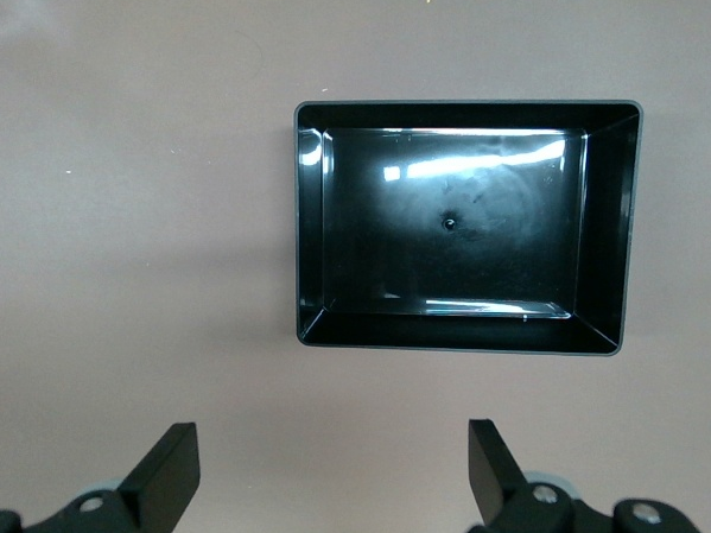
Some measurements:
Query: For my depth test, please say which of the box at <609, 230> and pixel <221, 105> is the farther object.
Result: pixel <221, 105>
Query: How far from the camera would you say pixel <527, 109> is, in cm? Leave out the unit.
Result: 45.0
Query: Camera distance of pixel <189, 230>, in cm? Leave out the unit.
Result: 57.6
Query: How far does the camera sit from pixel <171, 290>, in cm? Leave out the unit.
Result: 59.1
